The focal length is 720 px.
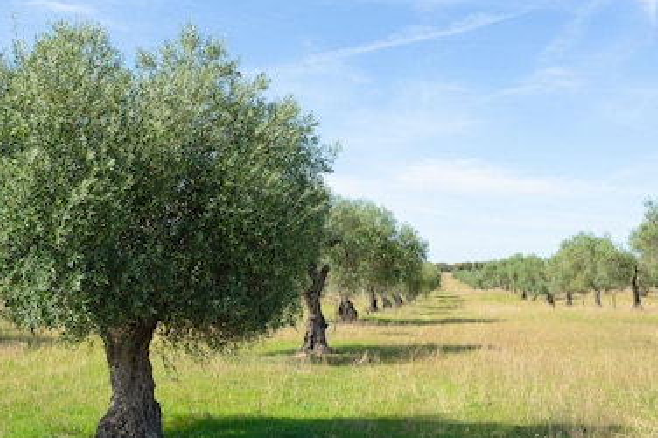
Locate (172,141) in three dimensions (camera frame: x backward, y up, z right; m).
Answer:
(-16.48, 1.80, -3.61)

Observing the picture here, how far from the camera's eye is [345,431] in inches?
834

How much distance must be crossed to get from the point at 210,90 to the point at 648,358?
2733 cm

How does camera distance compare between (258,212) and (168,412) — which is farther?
(168,412)

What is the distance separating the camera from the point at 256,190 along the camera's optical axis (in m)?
17.3

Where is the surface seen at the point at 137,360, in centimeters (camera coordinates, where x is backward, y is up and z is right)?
(-1862, -360, -492)

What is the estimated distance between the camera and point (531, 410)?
2333cm

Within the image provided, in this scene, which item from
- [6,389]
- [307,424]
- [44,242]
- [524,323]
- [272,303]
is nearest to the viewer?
[44,242]

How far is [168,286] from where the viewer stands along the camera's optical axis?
53.1 feet

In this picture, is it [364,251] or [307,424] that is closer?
[307,424]

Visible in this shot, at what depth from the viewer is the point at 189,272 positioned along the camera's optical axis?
16902mm

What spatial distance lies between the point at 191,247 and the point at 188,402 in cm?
1105

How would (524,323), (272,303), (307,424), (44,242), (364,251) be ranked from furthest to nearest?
(524,323)
(364,251)
(307,424)
(272,303)
(44,242)

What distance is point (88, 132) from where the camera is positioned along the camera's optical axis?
620 inches

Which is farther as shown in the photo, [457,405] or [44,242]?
[457,405]

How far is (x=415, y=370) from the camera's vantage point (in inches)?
1266

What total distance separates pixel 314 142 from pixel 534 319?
1919 inches

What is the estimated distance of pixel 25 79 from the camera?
16.1 m

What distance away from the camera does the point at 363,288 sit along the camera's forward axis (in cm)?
5934

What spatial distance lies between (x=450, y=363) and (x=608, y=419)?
12.9 m

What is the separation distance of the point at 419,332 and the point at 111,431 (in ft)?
126

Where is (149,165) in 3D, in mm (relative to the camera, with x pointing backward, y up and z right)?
(-16152, 1207, -4048)

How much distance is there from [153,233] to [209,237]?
1.38 m
